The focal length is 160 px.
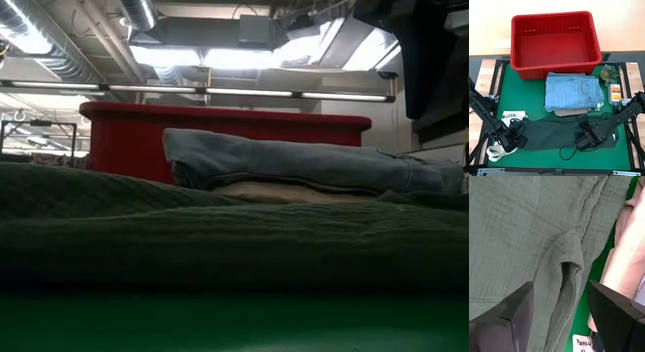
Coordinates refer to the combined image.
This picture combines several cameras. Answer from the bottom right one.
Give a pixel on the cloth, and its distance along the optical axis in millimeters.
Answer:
(510, 239), 185 millimeters

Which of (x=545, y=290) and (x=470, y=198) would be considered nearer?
(x=470, y=198)

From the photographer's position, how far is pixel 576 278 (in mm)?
211

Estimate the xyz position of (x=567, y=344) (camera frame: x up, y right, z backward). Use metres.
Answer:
(-0.141, 0.017, -0.280)

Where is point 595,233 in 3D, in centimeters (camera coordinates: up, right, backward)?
(4.4, 5.4, -23.0)

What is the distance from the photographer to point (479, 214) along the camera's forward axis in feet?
0.53

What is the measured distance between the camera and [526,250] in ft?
0.65

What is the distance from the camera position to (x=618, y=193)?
221 millimetres

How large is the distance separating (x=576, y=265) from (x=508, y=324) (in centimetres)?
15.9

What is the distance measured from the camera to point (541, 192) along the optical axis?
185 mm

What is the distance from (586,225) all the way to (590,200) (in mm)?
33

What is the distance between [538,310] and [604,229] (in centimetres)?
15.1

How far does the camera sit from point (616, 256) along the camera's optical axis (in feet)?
0.72

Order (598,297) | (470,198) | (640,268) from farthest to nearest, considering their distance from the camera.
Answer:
(640,268), (470,198), (598,297)

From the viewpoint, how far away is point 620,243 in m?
0.22

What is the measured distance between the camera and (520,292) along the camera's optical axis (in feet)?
0.28

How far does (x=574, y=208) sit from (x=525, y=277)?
11.1 centimetres

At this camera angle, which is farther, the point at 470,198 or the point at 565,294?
the point at 565,294
